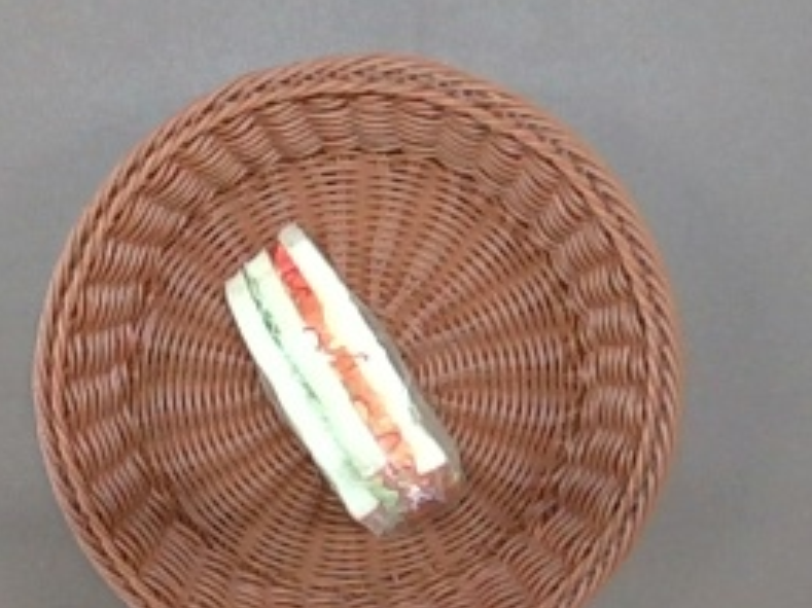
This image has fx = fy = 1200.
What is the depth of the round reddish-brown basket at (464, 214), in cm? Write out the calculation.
Physical size ≈ 29.0 cm
Opposite edges: (35, 376), (677, 376)
Apparent size = 677 − 35 = 642 px
Distance from the camera = focal length × physical size / apparent size = 1200 × 29.0 / 642 = 54.2 cm
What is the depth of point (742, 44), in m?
0.561
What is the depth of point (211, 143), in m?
0.537
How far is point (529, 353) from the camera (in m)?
0.577
